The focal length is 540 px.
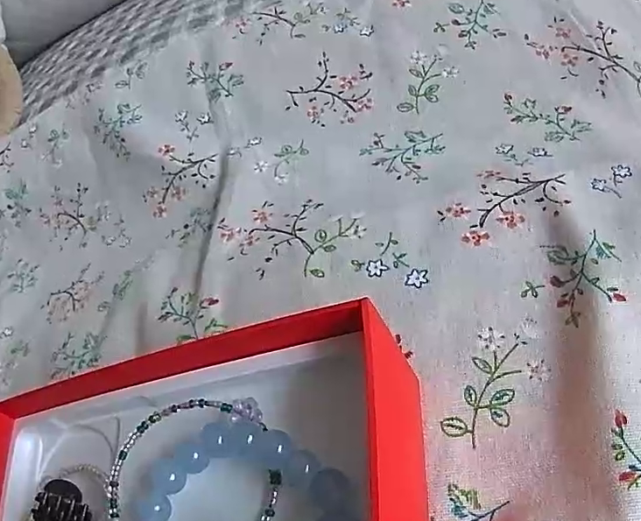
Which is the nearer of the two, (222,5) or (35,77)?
(222,5)

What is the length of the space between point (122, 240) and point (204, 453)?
22.9 centimetres

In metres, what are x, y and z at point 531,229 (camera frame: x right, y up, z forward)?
(0.086, 0.017, 0.214)

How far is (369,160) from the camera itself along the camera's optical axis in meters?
0.29

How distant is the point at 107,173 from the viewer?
0.38 metres

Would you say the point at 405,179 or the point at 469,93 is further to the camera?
the point at 469,93

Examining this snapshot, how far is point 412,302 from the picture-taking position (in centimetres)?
21.2

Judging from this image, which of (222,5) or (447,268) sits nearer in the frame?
(447,268)

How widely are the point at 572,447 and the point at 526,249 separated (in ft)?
0.28

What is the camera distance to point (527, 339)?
187 millimetres

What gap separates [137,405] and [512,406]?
0.14 meters

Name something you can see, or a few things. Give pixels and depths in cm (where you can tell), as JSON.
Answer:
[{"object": "red box", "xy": [397, 434], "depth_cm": 14.5}, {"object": "blue bead bracelet", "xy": [209, 469]}]

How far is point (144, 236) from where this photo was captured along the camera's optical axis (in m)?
0.34

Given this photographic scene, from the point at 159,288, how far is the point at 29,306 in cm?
14.1

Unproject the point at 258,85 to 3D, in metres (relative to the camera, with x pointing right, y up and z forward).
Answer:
(-0.037, 0.118, 0.346)

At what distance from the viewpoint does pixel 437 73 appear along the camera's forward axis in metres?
0.31

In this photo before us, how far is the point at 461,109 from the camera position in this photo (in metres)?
0.29

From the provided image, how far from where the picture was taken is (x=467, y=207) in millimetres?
232
